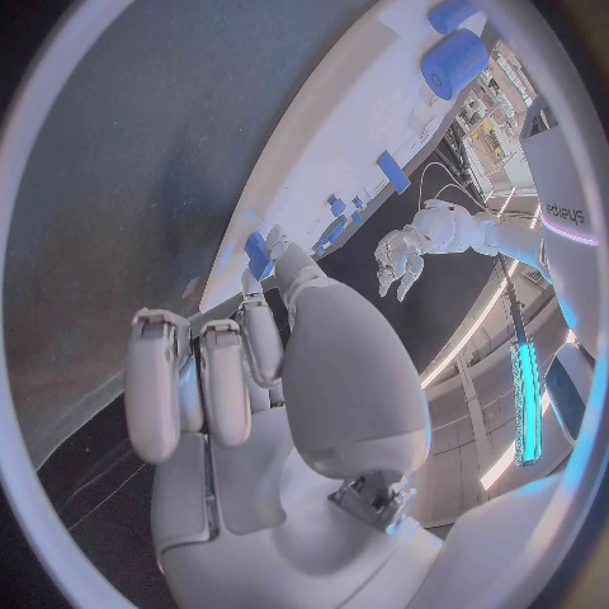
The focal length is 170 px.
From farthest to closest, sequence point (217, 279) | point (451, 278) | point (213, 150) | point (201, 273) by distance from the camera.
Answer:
point (451, 278), point (217, 279), point (201, 273), point (213, 150)

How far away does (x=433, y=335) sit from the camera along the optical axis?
1081mm

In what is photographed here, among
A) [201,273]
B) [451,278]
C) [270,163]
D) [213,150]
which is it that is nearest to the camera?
[213,150]

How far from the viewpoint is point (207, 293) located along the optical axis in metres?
0.161

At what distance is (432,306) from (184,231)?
142.8cm

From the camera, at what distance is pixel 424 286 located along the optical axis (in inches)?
40.19

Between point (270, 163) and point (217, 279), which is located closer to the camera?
point (270, 163)

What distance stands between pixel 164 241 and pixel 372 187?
31.1 cm

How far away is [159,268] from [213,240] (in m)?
0.039

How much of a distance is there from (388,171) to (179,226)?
18.1cm

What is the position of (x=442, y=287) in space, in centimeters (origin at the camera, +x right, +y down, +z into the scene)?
(107.1, -10.3, 100.8)

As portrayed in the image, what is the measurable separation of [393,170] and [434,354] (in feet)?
4.803

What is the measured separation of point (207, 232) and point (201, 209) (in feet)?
0.063

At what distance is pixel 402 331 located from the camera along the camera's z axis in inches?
42.97

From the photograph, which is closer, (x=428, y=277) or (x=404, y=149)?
(x=404, y=149)

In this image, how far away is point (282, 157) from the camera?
7.6 cm

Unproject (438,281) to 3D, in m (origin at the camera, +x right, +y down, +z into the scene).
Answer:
(1.026, -0.139, 1.003)

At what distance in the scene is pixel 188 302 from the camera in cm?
14.4

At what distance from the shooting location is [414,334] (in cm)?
109.1

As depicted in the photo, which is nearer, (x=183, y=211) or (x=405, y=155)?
(x=183, y=211)

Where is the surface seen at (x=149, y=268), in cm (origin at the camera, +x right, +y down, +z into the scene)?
(-8.4, -1.6, 7.3)

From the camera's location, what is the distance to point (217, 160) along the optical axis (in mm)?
61

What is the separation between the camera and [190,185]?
61 millimetres
